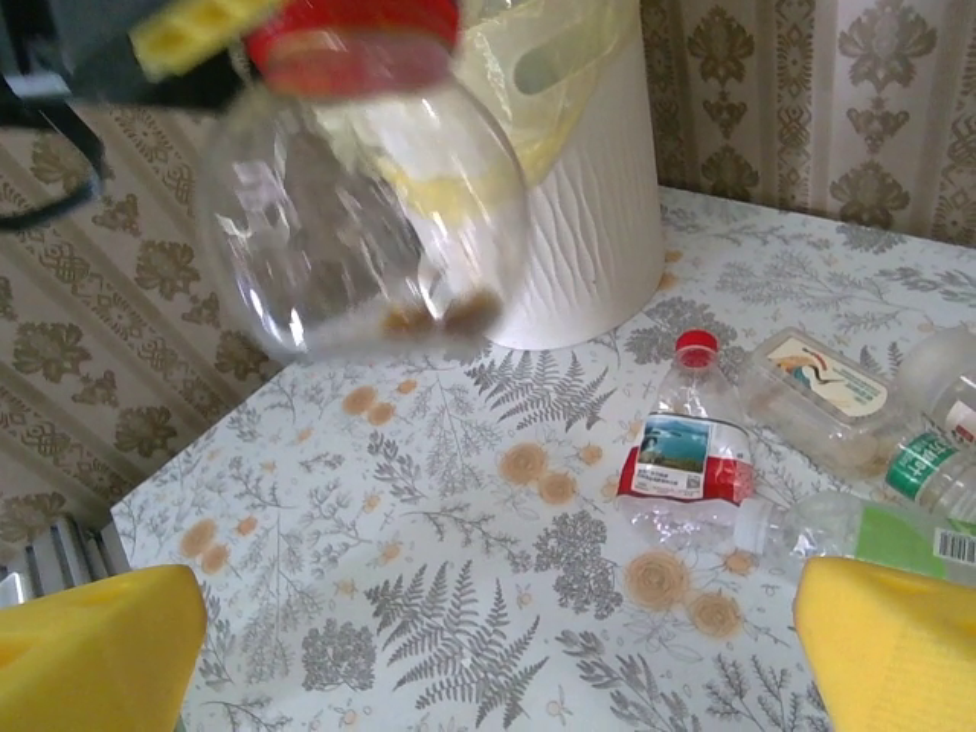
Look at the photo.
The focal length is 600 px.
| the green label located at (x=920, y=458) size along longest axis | 4 centimetres |
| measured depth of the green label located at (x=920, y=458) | 34 centimetres |
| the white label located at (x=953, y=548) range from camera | 30 centimetres |
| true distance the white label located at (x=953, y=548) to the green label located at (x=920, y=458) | 6 centimetres |
